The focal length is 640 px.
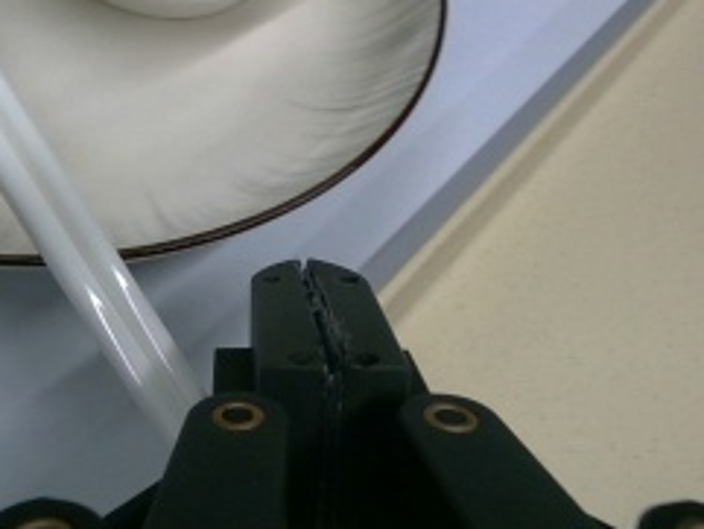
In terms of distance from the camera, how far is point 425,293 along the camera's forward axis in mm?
151

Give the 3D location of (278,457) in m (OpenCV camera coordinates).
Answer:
(-0.008, 0.020, 0.064)

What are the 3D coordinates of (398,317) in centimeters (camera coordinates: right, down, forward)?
(1.0, 1.2, 14.5)

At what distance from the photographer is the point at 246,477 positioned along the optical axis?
0.060m

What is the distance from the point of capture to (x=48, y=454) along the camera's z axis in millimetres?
114

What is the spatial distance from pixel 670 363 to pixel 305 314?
4.37 inches

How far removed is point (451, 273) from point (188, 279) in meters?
0.062

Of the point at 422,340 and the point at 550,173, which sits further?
the point at 550,173

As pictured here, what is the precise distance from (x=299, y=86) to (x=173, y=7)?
36mm

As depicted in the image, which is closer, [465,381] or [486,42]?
[465,381]

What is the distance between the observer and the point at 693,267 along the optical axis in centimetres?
18.1

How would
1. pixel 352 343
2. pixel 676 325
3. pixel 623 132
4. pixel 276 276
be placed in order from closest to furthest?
pixel 352 343
pixel 276 276
pixel 676 325
pixel 623 132

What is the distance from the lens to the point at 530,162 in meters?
0.174

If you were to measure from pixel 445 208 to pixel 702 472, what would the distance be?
8.2 cm

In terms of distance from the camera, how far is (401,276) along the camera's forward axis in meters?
0.139

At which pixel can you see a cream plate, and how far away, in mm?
(243,144), 147 mm

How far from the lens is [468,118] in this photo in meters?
0.188

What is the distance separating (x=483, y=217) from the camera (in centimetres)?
16.2
